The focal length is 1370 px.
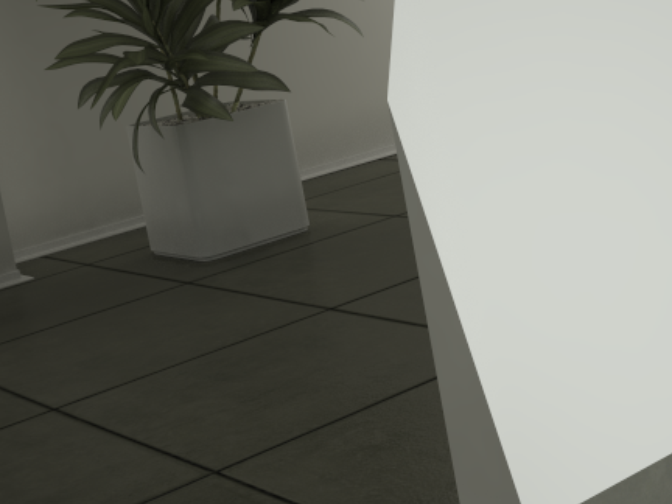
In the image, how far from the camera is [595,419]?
168cm

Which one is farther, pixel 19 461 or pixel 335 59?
pixel 335 59

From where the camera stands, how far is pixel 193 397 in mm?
2435

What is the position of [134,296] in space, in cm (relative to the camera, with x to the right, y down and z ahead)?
(-47, 10, 333)

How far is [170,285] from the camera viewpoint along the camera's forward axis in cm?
337

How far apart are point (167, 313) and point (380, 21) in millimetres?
1943

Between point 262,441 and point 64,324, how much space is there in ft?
3.80

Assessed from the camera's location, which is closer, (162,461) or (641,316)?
(641,316)

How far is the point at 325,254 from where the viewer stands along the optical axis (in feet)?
11.0

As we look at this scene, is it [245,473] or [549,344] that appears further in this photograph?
[245,473]

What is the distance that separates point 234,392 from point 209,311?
630 millimetres

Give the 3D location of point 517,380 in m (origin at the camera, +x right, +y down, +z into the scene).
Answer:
(0.21, 0.15, 1.61)

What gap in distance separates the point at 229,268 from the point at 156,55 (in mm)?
555

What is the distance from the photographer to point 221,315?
2.97 meters

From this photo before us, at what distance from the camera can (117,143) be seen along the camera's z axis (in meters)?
4.24

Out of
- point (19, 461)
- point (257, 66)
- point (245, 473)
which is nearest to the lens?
point (245, 473)

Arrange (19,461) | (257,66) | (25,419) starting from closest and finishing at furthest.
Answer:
1. (19,461)
2. (25,419)
3. (257,66)

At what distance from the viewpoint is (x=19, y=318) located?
3.34 m

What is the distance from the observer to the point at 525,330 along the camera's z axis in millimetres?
1609

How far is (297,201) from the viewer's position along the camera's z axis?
368 centimetres

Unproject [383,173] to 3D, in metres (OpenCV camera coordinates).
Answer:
(0.15, -0.25, 4.41)

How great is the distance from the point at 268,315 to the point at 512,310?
1342 mm

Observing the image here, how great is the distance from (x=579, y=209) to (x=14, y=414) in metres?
1.29
